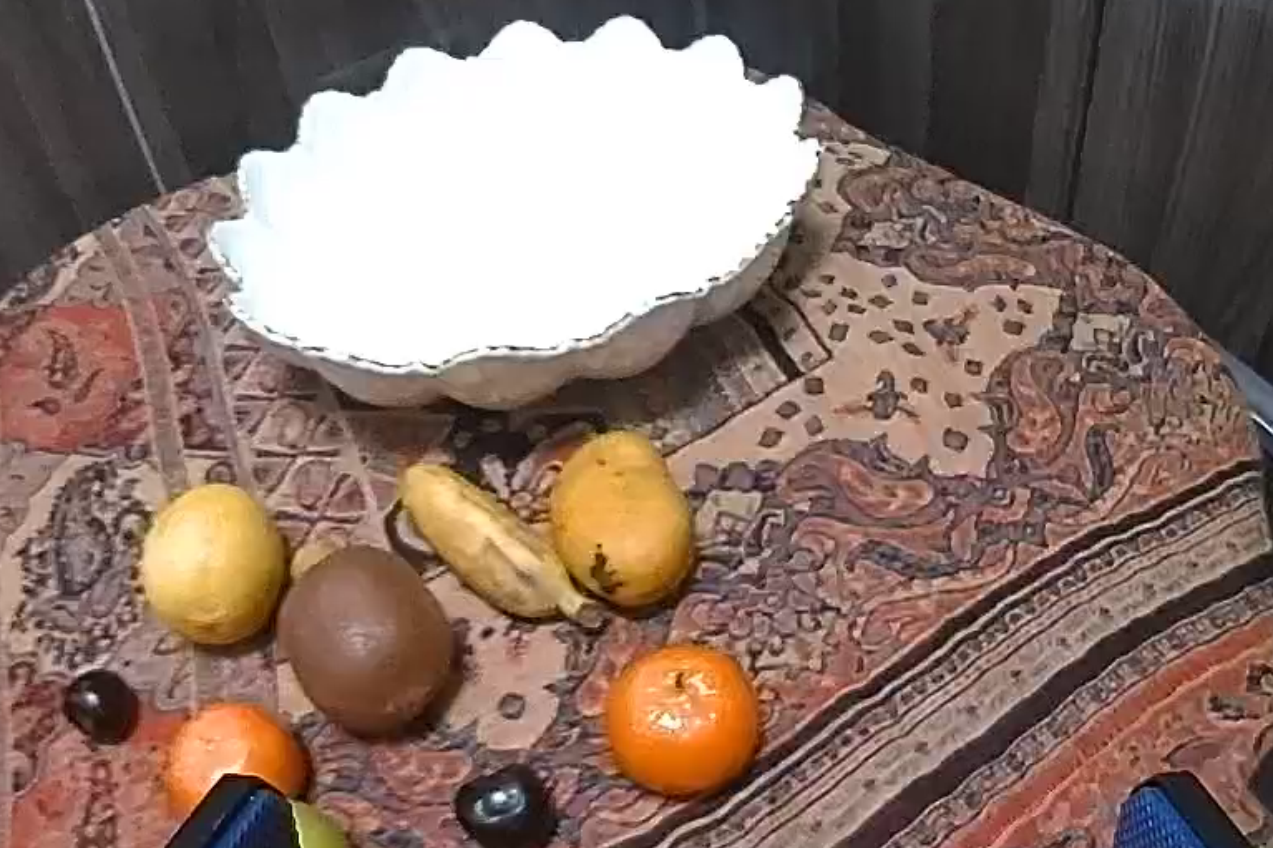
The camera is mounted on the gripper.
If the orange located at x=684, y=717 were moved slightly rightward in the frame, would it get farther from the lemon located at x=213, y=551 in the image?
Yes
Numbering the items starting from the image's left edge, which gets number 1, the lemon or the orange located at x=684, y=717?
The lemon
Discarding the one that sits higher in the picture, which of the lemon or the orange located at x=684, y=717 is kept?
The orange
